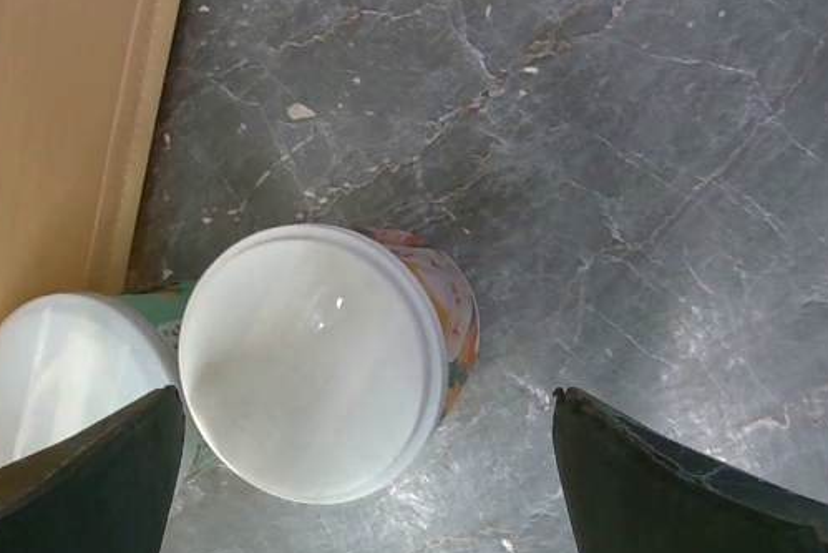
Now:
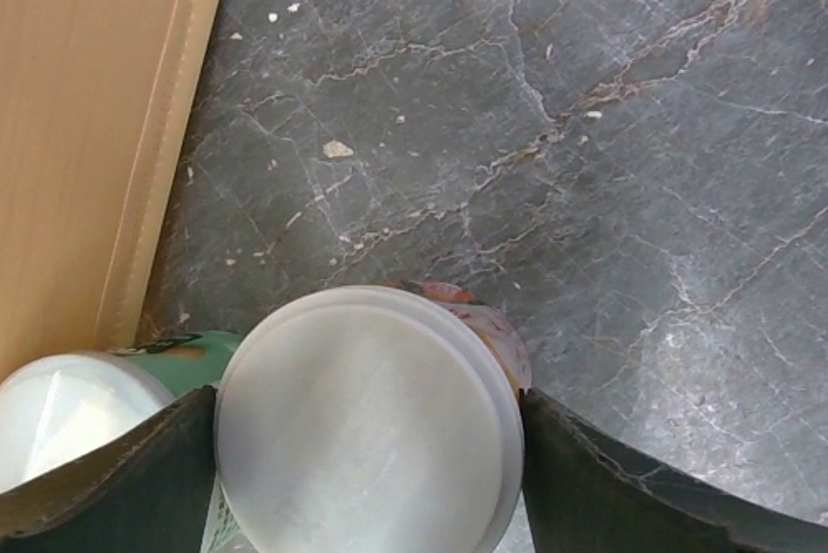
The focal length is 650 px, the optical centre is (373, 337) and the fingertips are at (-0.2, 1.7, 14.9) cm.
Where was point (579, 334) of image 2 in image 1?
[524, 273]
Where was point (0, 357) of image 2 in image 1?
[0, 300]
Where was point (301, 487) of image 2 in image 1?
[254, 402]
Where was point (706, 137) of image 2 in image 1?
[631, 86]
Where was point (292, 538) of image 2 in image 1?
[250, 446]
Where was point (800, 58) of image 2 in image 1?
[713, 11]
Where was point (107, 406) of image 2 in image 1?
[93, 335]
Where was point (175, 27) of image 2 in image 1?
[144, 1]
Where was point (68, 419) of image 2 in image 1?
[61, 350]
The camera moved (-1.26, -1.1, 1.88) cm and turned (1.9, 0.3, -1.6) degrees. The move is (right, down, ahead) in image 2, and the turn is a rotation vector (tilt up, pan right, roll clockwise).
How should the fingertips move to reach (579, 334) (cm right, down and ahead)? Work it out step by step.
Same point in image 1: (524, 273)
Lens distortion: small
Corrected for the turn = (524, 273) rotated by (-1.9, -0.3, 1.6) degrees = (521, 299)
Parallax in x = 521 − 579 = -58 px
Pixels from centre = 521 − 373 = 148 px
Depth = (focal length × move right − pixels from centre × move ahead) ÷ parallax = (650 × (-1.26) − 148 × 1.88) ÷ (-58) = (-819 − 278.24) ÷ (-58) = -1097.24 ÷ (-58) = 18.9 cm
Right of the camera = (x − centre x) × depth ÷ focal length = (579 − 373) × 18.9 ÷ 650 = 6.0 cm
Down from the camera = (y − centre y) × depth ÷ focal length = (334 − 337) × 18.9 ÷ 650 = -0.1 cm
From the fingertips = (right, down, depth) − fingertips = (6.0, -0.1, 18.9) − (-0.2, 1.7, 14.9) = (6.2, -1.8, 4.0) cm
Is that point where the fingertips would close? no
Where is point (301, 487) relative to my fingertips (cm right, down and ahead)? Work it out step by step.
Same point in image 1: (254, 402)
Lens distortion: small
Corrected for the turn = (254, 402) rotated by (-1.9, -0.3, 1.6) degrees = (248, 421)
Parallax in y = 421 − 487 = -66 px
Pixels from centre = 421 − 337 = 84 px
Depth = (focal length × move down − pixels from centre × move ahead) ÷ parallax = (650 × (-1.1) − 84 × 1.88) ÷ (-66) = (-715 − 157.92) ÷ (-66) = -872.92 ÷ (-66) = 13.2 cm
Right of the camera = (x − centre x) × depth ÷ focal length = (301 − 373) × 13.2 ÷ 650 = -1.5 cm
Down from the camera = (y − centre y) × depth ÷ focal length = (487 − 337) × 13.2 ÷ 650 = 3.0 cm
From the fingertips = (right, down, depth) − fingertips = (-1.5, 3.0, 13.2) − (-0.2, 1.7, 14.9) = (-1.3, 1.3, -1.7) cm
Is that point where the fingertips would close? yes
